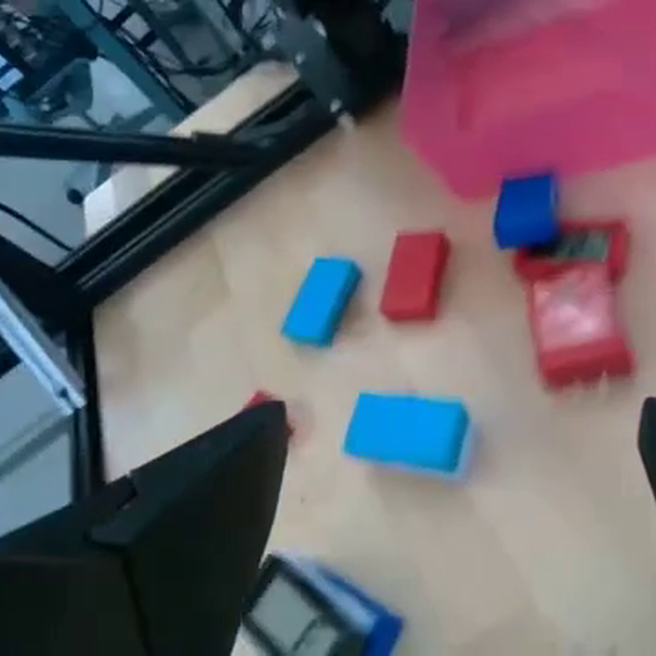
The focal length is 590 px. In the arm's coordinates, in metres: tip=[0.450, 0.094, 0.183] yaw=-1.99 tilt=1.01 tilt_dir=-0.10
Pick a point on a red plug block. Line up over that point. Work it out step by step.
Red plug block: pixel (420, 256)
Where the gripper would land: (642, 588)
Offset right in the image ≈ -0.096 m
Offset up in the image ≈ 0.203 m
Image right, in the arm's axes = (cos(yaw), sin(yaw)) = (cos(-1.99), sin(-1.99)) = (-0.407, -0.913)
Image up, in the arm's axes = (-sin(yaw), cos(yaw)) = (0.913, -0.407)
Move = offset right × image right + offset up × image up = -0.096 × (-0.407, -0.913) + 0.203 × (0.913, -0.407) = (0.224, 0.005) m
Target = tip + move = (0.450, 0.094) + (0.224, 0.005) = (0.674, 0.099) m
Length of the move = √(0.224² + 0.005²) = 0.224 m
Lined up already (within 0.02 m)? 0.224 ≥ 0.02, so no
